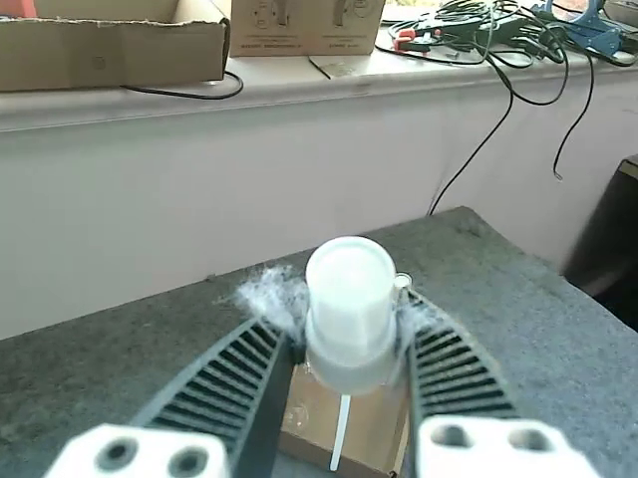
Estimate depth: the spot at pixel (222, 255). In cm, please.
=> approx. 58.0 cm
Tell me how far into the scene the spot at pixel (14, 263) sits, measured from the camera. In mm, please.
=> approx. 440 mm
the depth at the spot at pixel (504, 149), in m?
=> approx. 0.784 m
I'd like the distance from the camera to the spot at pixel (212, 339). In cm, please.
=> approx. 51.3 cm
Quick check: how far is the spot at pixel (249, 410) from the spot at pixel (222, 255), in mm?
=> approx. 502 mm
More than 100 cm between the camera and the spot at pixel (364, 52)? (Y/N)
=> N
